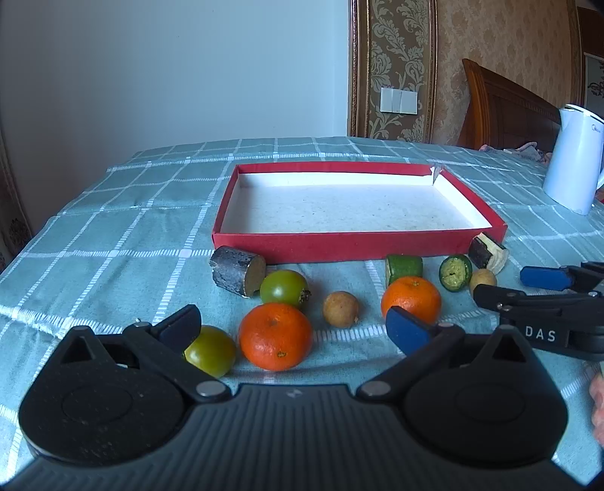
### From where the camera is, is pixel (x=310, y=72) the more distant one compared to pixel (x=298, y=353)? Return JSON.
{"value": true}

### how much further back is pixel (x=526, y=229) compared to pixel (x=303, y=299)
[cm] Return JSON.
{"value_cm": 11.8}

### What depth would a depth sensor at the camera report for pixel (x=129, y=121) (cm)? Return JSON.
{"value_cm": 72.7}

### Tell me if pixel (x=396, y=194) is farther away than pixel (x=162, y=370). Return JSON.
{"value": true}

